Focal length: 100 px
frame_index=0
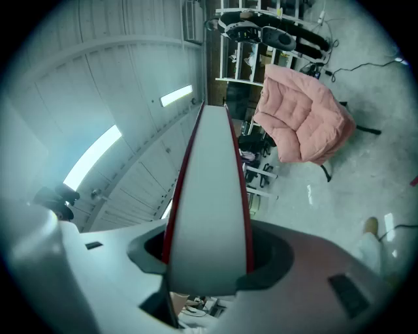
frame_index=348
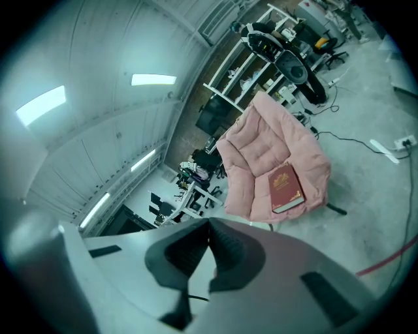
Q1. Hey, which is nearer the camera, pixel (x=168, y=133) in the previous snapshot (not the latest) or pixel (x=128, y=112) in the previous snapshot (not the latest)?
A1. pixel (x=128, y=112) in the previous snapshot (not the latest)

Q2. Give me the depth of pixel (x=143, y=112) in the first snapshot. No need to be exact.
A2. Approximately 1.6 meters.

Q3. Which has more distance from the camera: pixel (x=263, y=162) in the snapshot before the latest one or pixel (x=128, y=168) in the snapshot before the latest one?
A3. Pixel (x=263, y=162) in the snapshot before the latest one.

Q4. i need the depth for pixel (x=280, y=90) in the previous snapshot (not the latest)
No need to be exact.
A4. Close to 0.6 meters.

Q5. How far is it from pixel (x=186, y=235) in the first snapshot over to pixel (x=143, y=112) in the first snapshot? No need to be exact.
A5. That's roughly 2.3 meters.

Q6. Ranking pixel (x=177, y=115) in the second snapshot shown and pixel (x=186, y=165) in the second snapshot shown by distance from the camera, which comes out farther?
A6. Pixel (x=177, y=115) in the second snapshot shown, it's more distant.

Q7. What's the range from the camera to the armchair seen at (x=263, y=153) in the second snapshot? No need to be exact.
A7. The depth is 0.7 meters.

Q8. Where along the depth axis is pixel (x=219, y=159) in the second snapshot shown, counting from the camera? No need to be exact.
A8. Roughly 1.6 meters.

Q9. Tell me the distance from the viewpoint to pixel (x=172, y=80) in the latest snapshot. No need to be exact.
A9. Roughly 1.7 meters.

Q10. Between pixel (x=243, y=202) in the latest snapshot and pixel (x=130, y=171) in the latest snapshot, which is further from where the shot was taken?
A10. Pixel (x=130, y=171) in the latest snapshot, I'd say.

